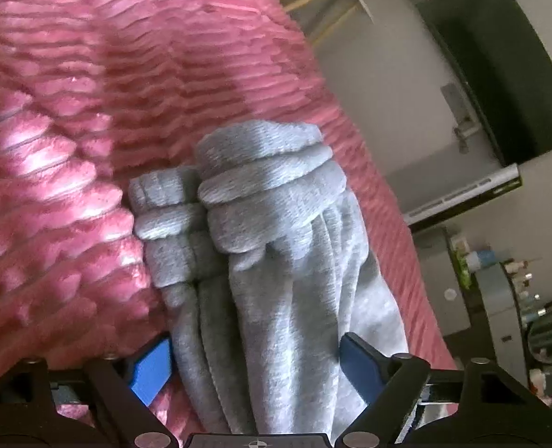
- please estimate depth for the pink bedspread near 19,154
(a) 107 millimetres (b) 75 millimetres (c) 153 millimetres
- a
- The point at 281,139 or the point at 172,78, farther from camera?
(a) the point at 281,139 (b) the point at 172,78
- b
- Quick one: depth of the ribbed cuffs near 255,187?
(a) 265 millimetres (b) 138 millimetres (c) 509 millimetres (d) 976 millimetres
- b
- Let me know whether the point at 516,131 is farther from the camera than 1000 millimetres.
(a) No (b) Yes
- b
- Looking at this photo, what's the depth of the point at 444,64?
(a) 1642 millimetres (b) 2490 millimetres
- a
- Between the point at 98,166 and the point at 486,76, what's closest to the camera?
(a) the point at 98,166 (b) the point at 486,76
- a
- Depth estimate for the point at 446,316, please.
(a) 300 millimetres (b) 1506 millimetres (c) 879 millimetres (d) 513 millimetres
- b
